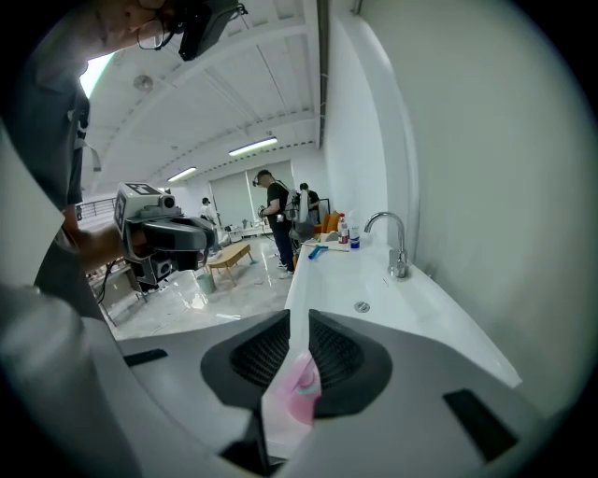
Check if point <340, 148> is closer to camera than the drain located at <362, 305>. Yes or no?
no
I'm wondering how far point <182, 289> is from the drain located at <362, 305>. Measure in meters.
2.84m
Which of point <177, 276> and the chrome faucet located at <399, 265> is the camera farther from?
point <177, 276>
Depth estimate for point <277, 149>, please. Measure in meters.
3.58m
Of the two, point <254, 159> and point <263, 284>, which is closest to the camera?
point <263, 284>
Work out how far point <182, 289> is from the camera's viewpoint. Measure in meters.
2.00m
